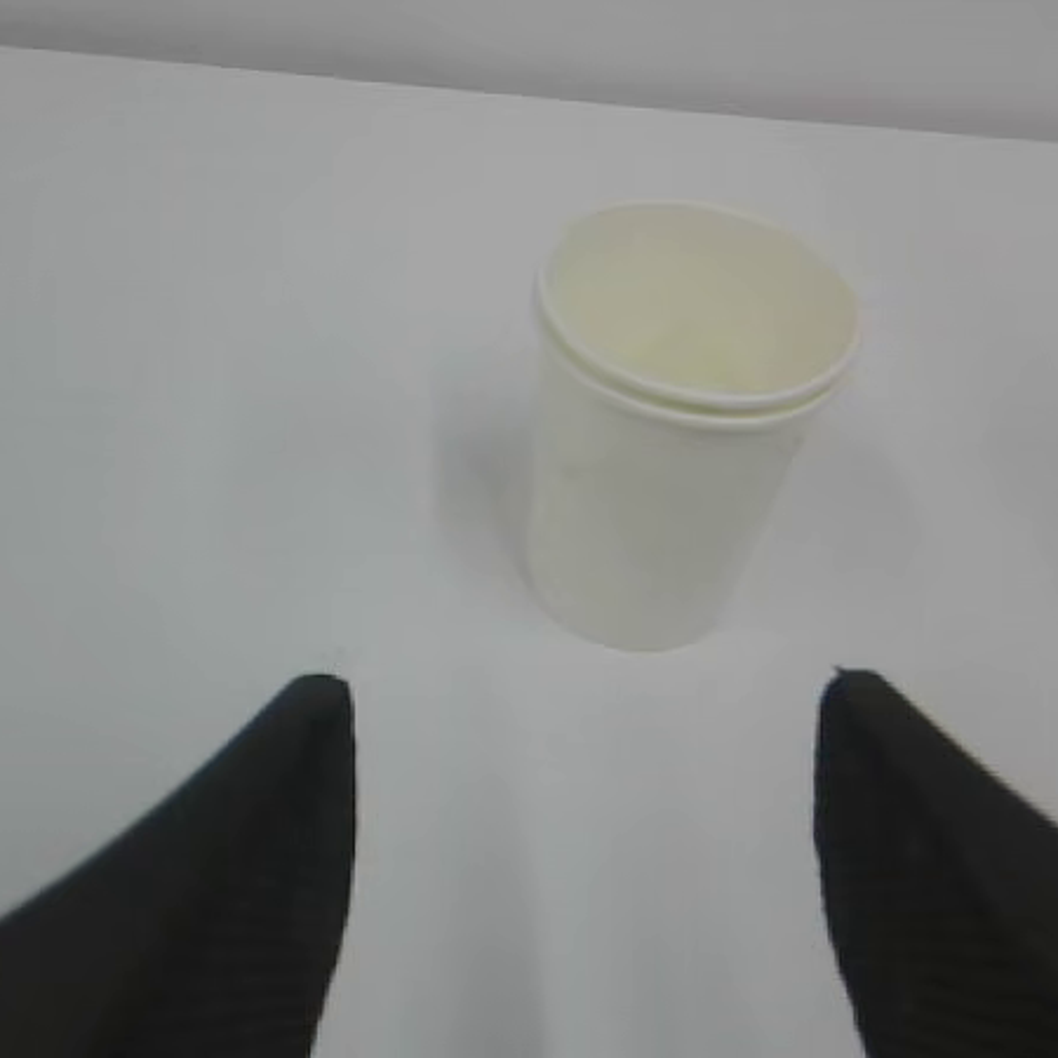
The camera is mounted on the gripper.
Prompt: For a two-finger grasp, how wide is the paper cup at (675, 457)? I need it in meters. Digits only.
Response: 0.057

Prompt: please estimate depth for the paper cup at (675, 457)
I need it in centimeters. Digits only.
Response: 22.2

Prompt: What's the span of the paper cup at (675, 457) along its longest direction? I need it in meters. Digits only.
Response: 0.101

